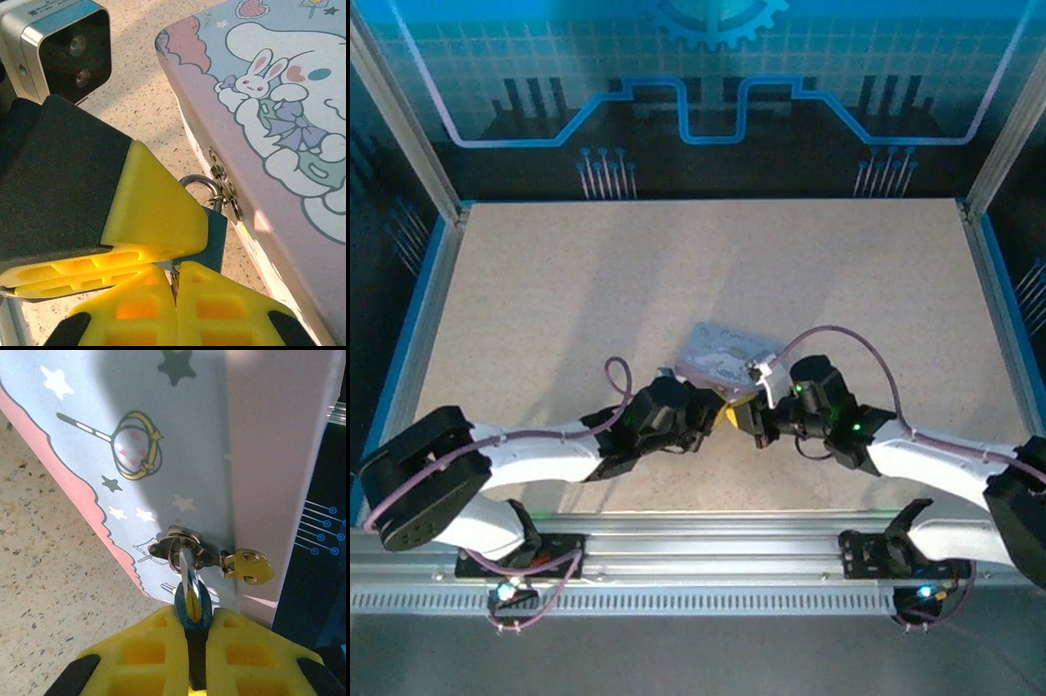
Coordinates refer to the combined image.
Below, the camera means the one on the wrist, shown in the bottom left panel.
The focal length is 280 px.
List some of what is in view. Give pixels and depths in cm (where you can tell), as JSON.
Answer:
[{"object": "pastel tin", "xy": [179, 437]}, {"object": "padlock", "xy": [205, 608], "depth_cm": 8.1}]

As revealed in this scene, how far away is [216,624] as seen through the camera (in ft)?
0.256

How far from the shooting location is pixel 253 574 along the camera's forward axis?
94 mm

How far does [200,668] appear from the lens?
7.6cm

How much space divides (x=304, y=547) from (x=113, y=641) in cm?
66.1

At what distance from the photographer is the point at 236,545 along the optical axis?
89 millimetres

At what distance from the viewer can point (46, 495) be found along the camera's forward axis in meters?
0.127

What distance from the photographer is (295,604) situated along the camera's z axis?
614mm

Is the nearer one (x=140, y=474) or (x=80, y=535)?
(x=140, y=474)

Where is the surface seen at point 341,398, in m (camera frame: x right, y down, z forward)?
(0.419, -0.310, 0.662)

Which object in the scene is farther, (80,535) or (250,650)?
(80,535)

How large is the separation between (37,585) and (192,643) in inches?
3.86

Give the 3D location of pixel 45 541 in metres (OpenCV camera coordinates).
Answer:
(-0.060, 0.009, 0.136)

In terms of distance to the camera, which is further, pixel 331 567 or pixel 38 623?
pixel 331 567

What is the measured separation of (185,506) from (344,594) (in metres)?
0.635

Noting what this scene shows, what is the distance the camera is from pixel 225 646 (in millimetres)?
68

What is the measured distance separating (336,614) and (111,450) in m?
0.651

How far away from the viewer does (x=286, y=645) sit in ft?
0.214
